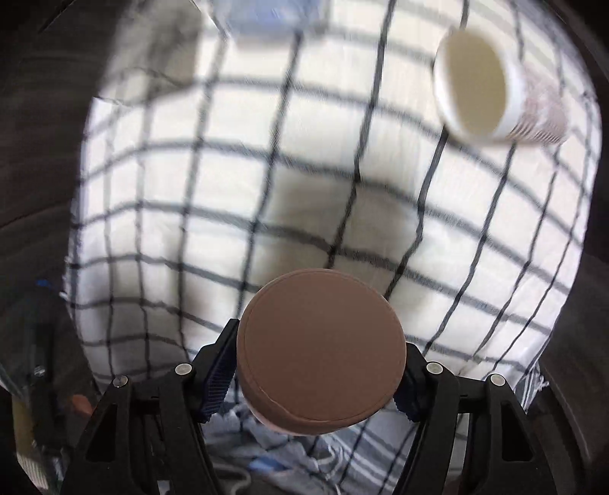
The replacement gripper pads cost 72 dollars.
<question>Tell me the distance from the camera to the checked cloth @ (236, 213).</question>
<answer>The depth is 16.4 cm.</answer>
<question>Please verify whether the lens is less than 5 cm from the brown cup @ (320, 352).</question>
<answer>No.</answer>
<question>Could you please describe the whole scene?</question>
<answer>A black two-fingered gripper holds a round, brownish object above a white cloth with a dark checked pattern. A pale cup lies on its side at the upper right, and a clear, bluish object is partly visible at the top. The surface around the cloth is dark.</answer>
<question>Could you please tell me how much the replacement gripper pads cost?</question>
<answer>72 dollars</answer>
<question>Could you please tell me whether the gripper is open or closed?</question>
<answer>Partly open, around an object</answer>
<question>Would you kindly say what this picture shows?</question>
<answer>It shows a view from above of a gripper with a round brownish item between its fingers, over a checked cloth with a tipped-over cup on it.</answer>
